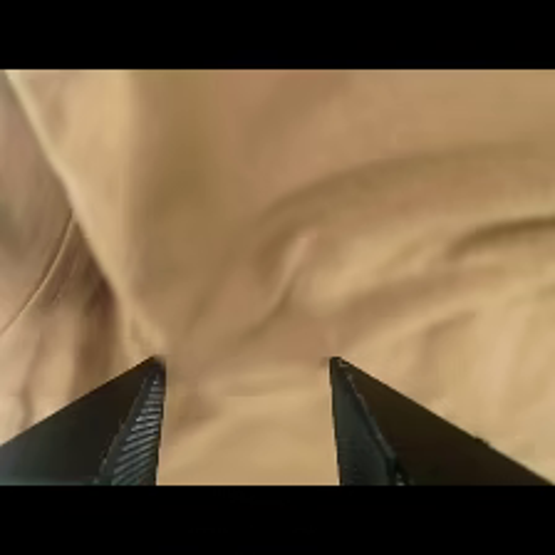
Q1. Tell which is farther away: the spot at (x=214, y=377) or the spot at (x=315, y=164).
(A) the spot at (x=214, y=377)
(B) the spot at (x=315, y=164)
A1. A

Q2. how far away is the spot at (x=90, y=201) from the camera in this shot
(A) 0.176m
(B) 0.105m
A2. A

Q3. How far does the spot at (x=278, y=102) lie from the point of view of this shot?
(A) 0.174m
(B) 0.067m
(C) 0.108m
(D) 0.042m
A3. A

Q4. How far from the camera would you say the spot at (x=50, y=310) is?
(A) 0.111m
(B) 0.191m
(C) 0.328m
A4. B

Q5. What is the distance between the camera and the spot at (x=320, y=224)?
(A) 0.197m
(B) 0.139m
A5. A

Q6. Guess how far the spot at (x=286, y=100) is from the lens.
(A) 0.174m
(B) 0.123m
A6. A

